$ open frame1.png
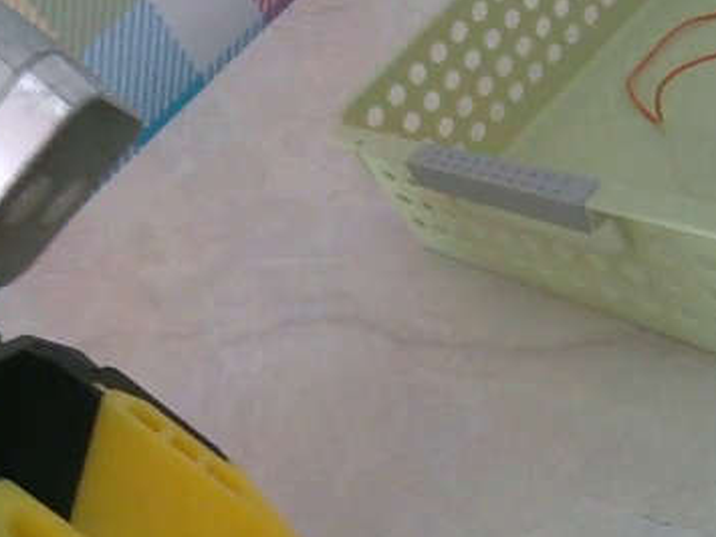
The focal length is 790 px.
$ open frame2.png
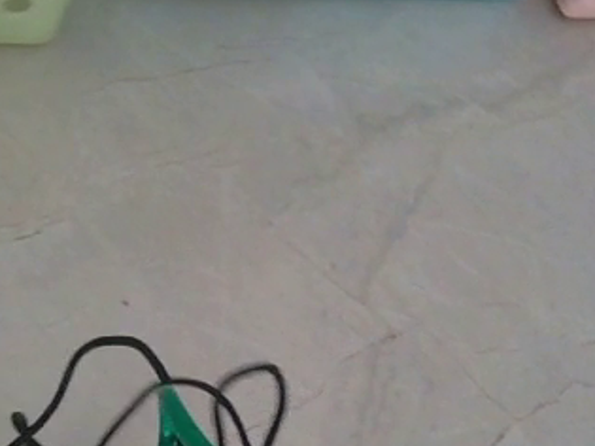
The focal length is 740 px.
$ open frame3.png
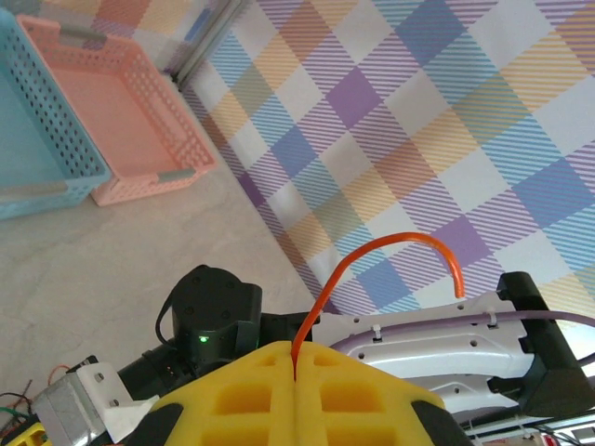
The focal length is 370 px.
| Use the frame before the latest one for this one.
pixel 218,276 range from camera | 0.236 m |
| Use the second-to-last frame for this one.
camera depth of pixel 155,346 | 0.217 m |
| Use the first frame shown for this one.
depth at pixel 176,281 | 0.485 m |
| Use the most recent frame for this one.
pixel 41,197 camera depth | 0.412 m |
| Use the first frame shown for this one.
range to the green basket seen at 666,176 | 0.358 m |
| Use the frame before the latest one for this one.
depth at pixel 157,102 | 0.250 m |
